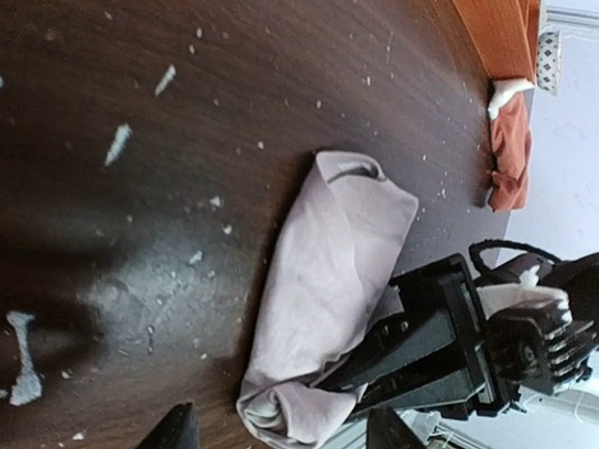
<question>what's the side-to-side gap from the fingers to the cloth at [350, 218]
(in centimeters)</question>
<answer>2.9 right</answer>
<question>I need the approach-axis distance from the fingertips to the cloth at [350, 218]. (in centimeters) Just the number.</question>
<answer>9.3</answer>
